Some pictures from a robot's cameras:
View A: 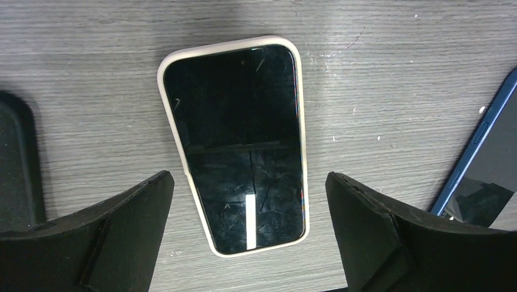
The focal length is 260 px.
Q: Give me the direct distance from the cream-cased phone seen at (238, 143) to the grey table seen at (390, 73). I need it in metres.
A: Roughly 0.105 m
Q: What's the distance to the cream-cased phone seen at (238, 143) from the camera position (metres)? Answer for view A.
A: Roughly 0.158 m
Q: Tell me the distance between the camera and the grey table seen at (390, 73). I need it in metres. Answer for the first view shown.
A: Roughly 0.165 m
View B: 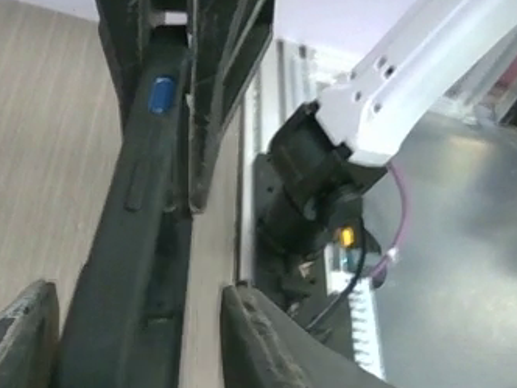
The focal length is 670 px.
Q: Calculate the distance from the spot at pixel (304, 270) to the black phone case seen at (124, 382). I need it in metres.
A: Roughly 0.523 m
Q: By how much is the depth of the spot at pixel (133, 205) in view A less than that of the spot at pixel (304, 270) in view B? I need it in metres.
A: 0.533 m
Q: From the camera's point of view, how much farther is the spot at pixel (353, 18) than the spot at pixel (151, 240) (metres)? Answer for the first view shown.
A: Roughly 0.030 m
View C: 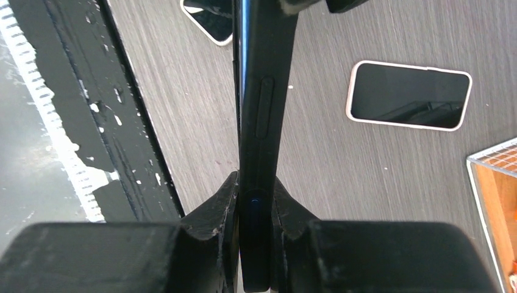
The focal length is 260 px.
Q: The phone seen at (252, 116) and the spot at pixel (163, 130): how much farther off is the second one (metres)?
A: Roughly 0.276 m
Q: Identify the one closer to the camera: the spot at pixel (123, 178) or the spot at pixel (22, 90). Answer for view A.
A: The spot at pixel (22, 90)
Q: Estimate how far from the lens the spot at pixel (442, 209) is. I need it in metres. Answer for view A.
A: Roughly 0.223 m
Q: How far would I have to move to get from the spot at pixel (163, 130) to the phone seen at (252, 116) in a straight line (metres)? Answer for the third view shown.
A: Roughly 0.304 m
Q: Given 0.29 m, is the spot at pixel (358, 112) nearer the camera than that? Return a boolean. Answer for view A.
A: True
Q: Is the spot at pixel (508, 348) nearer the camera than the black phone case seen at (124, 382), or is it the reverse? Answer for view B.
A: The black phone case seen at (124, 382)
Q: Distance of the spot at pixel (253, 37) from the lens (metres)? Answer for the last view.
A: Roughly 0.070 m
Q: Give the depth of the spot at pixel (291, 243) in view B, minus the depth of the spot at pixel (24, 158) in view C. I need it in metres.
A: 0.264 m
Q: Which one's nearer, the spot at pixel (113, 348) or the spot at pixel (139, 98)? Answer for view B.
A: The spot at pixel (113, 348)
